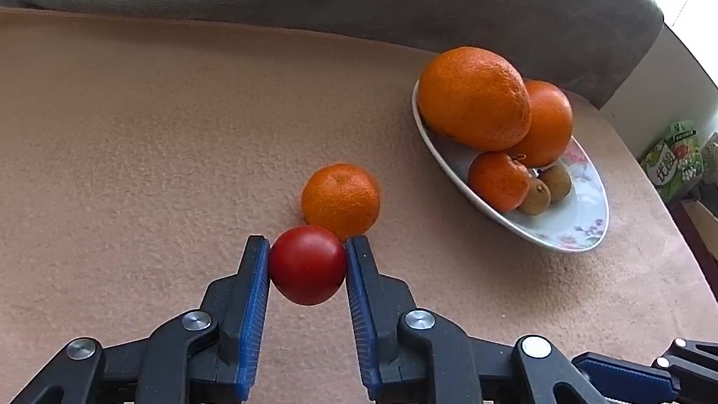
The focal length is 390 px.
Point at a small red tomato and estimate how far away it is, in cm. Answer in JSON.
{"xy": [306, 267], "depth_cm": 11.0}
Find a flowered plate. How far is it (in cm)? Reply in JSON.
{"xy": [574, 224], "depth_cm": 22.0}
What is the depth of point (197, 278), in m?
0.151
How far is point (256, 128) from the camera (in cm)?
22.1
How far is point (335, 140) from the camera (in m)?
0.235
